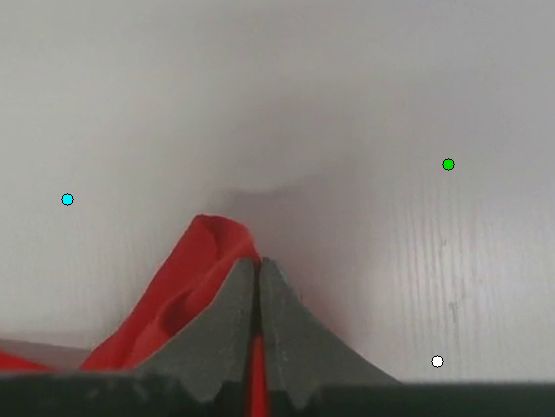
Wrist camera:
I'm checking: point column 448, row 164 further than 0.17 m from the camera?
yes

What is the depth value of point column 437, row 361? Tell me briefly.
The camera is 0.303 m from point column 437, row 361.

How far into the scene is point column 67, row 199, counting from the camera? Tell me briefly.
Somewhere near 0.346 m.

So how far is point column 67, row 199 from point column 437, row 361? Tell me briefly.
About 0.254 m, straight-line.

